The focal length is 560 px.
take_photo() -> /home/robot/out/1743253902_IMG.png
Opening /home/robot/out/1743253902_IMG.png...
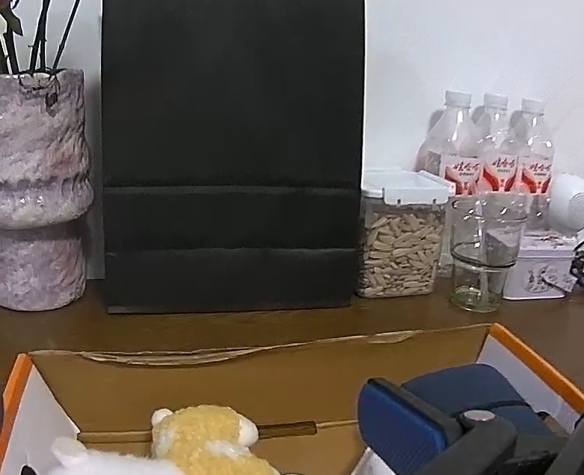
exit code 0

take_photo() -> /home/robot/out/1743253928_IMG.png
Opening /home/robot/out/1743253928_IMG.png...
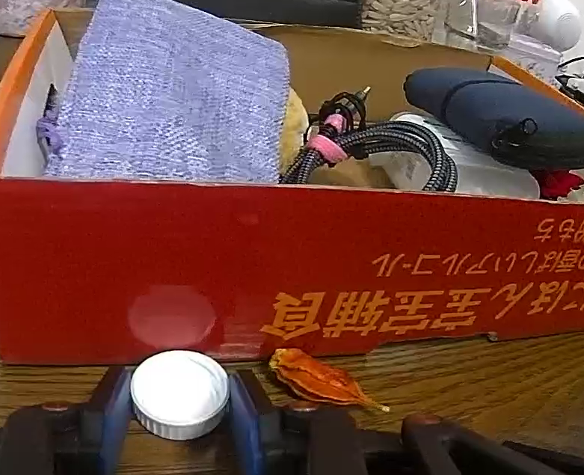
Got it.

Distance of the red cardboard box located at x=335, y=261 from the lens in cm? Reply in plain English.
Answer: That's 16.8 centimeters.
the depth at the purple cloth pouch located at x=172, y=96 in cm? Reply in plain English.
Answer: I'd estimate 21.2 centimeters.
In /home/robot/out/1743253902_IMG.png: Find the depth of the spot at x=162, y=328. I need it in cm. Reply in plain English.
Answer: The spot at x=162, y=328 sits about 52.4 centimeters away.
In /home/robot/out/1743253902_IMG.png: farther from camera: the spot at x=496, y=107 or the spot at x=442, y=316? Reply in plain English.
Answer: The farther one is the spot at x=496, y=107.
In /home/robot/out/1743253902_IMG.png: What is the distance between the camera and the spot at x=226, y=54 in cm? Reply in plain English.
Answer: 50.3 centimeters or so.
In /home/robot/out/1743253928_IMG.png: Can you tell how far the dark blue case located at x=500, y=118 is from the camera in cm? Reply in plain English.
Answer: Looks like 24.9 centimeters.
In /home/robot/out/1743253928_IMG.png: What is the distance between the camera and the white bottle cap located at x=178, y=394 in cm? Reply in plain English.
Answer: It's 15.3 centimeters away.
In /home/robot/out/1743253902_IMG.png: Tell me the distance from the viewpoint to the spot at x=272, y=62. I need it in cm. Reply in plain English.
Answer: About 51.1 centimeters from the camera.
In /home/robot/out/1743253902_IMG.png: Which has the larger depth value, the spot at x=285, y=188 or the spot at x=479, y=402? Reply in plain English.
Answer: My answer is the spot at x=285, y=188.
